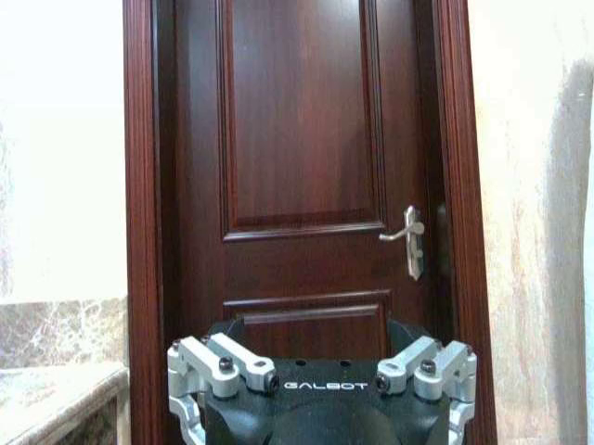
What depth does the camera see the spot at (249,324) at? Answer in centimeters. Say it as you would aloud.
Eighty-one centimetres.
Depth estimate for the spot at (59,292), please. Answer in centimeters. Say it as you would aloud.
Seventy centimetres.
Checking: how far is the spot at (196,127) from my camera right now? Answer in centimeters. Say it as you would aloud.
Eighty-three centimetres.
how far apart the spot at (59,292) and the spot at (249,324)
Answer in centimeters. Say it as you would aloud.
Forty-five centimetres.
Could you estimate how far the spot at (203,60) is from the camera? Answer in centimeters. Say it as you would aloud.
Eighty-four centimetres.
Can you measure the spot at (428,249) to the spot at (495,44)? Answer in centimeters. Say it as you would aloud.
Forty-two centimetres.
Determine the distance from the spot at (203,60) to the spot at (67,134). Answer in centimeters. Say it as you would aloud.
Thirty-seven centimetres.
